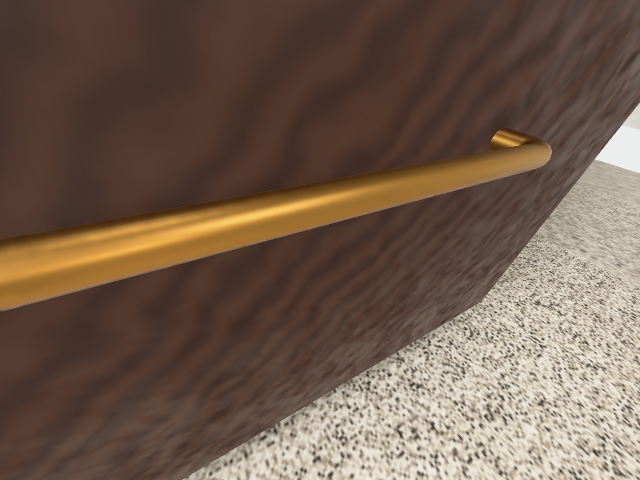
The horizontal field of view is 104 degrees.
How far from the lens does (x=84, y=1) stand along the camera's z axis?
79 millimetres

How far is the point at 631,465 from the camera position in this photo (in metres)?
0.532

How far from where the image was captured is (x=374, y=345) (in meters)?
0.440

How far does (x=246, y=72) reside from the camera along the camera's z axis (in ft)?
0.363

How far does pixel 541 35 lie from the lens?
0.187 metres

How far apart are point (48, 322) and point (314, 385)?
36.2 centimetres

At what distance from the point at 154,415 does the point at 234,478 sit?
1.190ft

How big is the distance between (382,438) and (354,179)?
634 millimetres

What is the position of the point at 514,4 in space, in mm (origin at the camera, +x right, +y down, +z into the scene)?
(123, -149, 159)

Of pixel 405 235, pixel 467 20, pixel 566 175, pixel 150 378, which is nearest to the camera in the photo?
pixel 467 20

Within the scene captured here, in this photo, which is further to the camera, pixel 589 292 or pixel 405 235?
pixel 589 292

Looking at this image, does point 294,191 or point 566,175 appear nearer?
point 294,191

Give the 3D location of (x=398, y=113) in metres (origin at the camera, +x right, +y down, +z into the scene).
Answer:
(0.051, -0.083, 0.165)

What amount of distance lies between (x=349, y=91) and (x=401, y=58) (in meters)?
0.037

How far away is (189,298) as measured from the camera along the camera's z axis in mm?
171

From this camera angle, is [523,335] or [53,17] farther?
[523,335]

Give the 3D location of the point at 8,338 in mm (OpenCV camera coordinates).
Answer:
(-159, 50, 128)

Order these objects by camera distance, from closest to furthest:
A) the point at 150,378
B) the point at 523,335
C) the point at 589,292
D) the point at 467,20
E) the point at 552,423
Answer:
the point at 467,20, the point at 150,378, the point at 552,423, the point at 523,335, the point at 589,292

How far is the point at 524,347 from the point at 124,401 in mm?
927

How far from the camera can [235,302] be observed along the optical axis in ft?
0.645

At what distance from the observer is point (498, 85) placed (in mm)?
197

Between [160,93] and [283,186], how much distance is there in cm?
7.3

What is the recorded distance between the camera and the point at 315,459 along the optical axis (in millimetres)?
497
